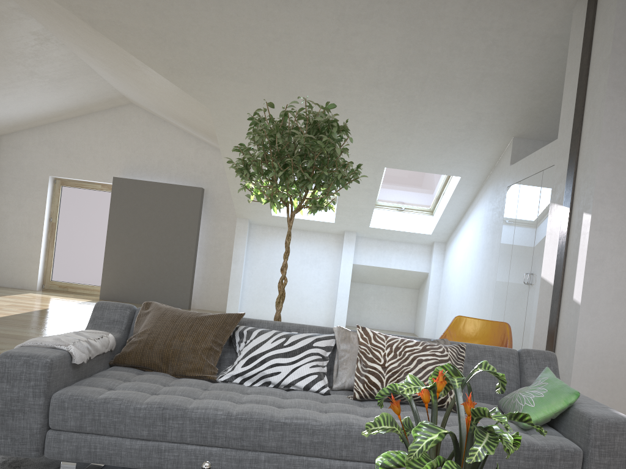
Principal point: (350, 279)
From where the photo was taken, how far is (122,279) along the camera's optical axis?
9860 mm

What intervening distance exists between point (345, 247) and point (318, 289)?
88 cm

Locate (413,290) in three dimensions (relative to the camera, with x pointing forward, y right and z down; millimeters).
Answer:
(10397, 1207, 209)

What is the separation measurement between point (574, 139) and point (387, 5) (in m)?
2.07

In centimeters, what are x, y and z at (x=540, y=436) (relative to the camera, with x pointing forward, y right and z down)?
(226, 79, 65)

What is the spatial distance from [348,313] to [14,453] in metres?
8.38

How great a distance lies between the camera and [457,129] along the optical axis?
6468 mm

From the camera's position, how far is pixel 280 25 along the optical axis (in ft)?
17.2

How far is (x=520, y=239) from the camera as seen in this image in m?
5.85

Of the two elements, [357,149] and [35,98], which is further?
[35,98]

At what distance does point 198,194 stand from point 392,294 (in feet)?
13.3

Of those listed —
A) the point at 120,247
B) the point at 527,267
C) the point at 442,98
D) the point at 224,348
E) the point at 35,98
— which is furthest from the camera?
the point at 120,247

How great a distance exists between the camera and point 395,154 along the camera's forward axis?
7.07m

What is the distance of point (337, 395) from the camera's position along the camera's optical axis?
2558mm

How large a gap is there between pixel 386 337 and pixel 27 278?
9694 millimetres

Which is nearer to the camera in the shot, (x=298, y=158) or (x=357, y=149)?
(x=298, y=158)

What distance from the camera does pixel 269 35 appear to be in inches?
211

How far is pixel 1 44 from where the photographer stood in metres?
7.11

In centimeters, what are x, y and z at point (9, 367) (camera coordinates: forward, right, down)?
(206, -129, 33)

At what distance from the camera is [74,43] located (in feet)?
22.9

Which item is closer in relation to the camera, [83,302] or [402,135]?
[402,135]

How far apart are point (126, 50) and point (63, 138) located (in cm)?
524

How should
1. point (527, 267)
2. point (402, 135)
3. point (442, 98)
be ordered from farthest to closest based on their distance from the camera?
point (402, 135) > point (442, 98) > point (527, 267)
